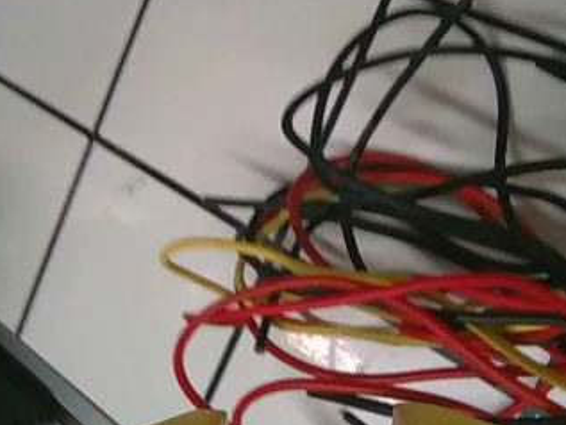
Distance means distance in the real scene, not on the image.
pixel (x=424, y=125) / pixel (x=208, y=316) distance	93 millimeters
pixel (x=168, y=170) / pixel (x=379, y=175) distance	91 millimeters
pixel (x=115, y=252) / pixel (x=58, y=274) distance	34 millimeters
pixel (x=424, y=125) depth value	229 millimeters
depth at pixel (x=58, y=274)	308 millimeters
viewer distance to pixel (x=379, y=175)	229 millimeters
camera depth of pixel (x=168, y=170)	279 millimeters
